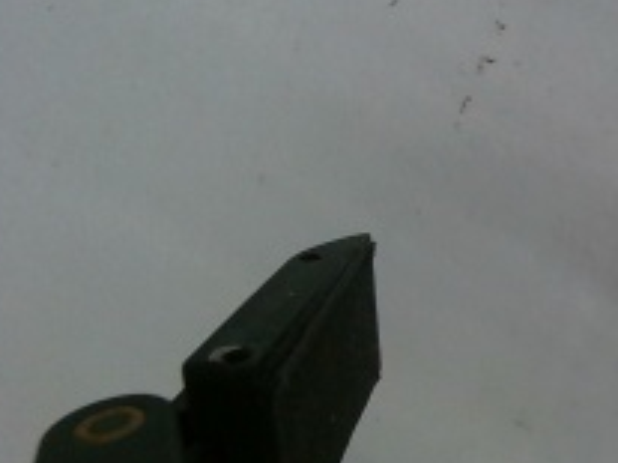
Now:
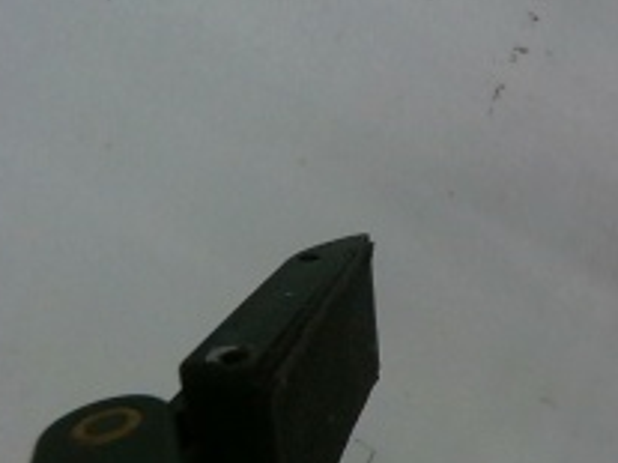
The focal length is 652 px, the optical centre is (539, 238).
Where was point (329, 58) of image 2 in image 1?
[287, 70]
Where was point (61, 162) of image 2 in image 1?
[6, 182]
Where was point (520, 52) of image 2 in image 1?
[488, 63]
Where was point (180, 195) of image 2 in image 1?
[134, 216]
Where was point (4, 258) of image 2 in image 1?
out of view
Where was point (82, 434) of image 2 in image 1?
on the gripper
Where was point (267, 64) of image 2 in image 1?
[221, 77]
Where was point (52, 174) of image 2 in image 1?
out of view
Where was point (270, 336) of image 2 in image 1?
on the gripper
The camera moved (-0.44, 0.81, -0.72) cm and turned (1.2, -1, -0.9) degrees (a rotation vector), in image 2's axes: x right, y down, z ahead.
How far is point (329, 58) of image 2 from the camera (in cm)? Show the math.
In image 1: (287, 70)
Lens distortion: small
Corrected for the turn = (287, 70) rotated by (-1.2, 1, 0.9) degrees = (304, 82)
Disparity in x = 304 − 329 = -25 px
Pixels from centre = 304 − 539 = -235 px
Depth = (focal length × move right − pixels from centre × move ahead) / disparity = (652 × (-0.44) − (-235) × (-0.72)) / (-25) = (-286.88 − 169.2) / (-25) = -456.08 / (-25) = 18.2 cm
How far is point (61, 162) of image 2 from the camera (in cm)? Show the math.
In image 1: (6, 182)
Lens distortion: too large to triangulate
Depth ≈ 18.6 cm
